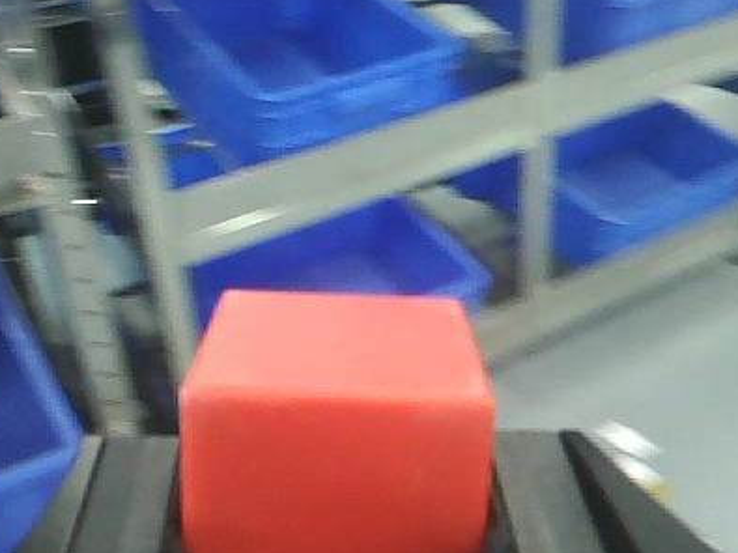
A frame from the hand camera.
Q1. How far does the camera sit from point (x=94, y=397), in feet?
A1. 3.8 ft

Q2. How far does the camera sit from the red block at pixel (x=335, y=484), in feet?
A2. 0.3 ft

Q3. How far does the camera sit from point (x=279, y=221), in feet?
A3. 4.0 ft

